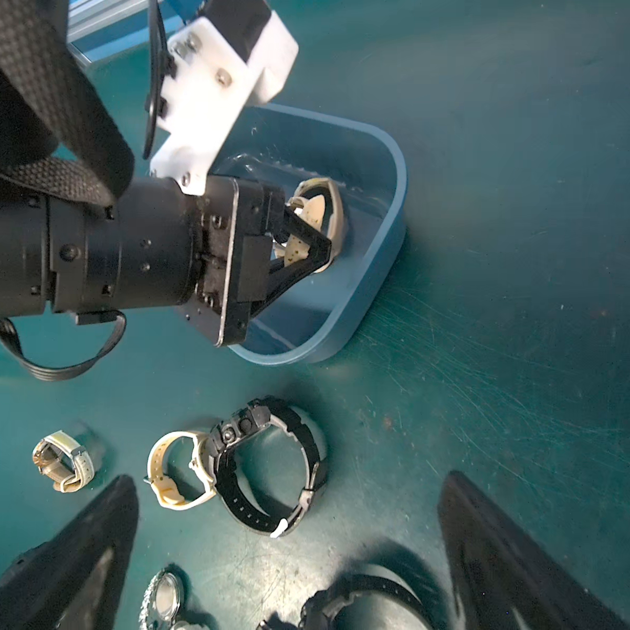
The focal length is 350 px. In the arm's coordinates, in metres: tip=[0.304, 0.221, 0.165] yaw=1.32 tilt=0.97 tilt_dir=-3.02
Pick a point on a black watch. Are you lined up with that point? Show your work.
Black watch: pixel (266, 412)
Spot straight below the gripper: (401, 487)
Offset right in the image ≈ -0.073 m
Offset up in the image ≈ 0.041 m
Image right, in the arm's axes = (cos(yaw), sin(yaw)) = (cos(1.32), sin(1.32)) = (0.248, 0.969)
Image up, in the arm's axes = (-sin(yaw), cos(yaw)) = (-0.969, 0.248)
Move = offset right × image right + offset up × image up = -0.073 × (0.248, 0.969) + 0.041 × (-0.969, 0.248) = (-0.058, -0.061) m
Goal = tip + move = (0.304, 0.221) + (-0.058, -0.061) = (0.246, 0.160) m
Distance to move = √((-0.058)² + (-0.061)²) = 0.084 m
Lined up (within 0.02 m)? 0.084 ≥ 0.02, so no
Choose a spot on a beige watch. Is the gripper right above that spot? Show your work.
Beige watch: pixel (165, 489)
Spot straight below the gripper: (401, 487)
Offset right in the image ≈ -0.187 m
Offset up in the image ≈ -0.007 m
Image right, in the arm's axes = (cos(yaw), sin(yaw)) = (cos(1.32), sin(1.32)) = (0.248, 0.969)
Image up, in the arm's axes = (-sin(yaw), cos(yaw)) = (-0.969, 0.248)
Move = offset right × image right + offset up × image up = -0.187 × (0.248, 0.969) + (-0.007) × (-0.969, 0.248) = (-0.040, -0.183) m
Goal = tip + move = (0.304, 0.221) + (-0.040, -0.183) = (0.264, 0.038) m
Distance to move = √((-0.040)² + (-0.183)²) = 0.187 m
Lined up (within 0.02 m)? 0.187 ≥ 0.02, so no
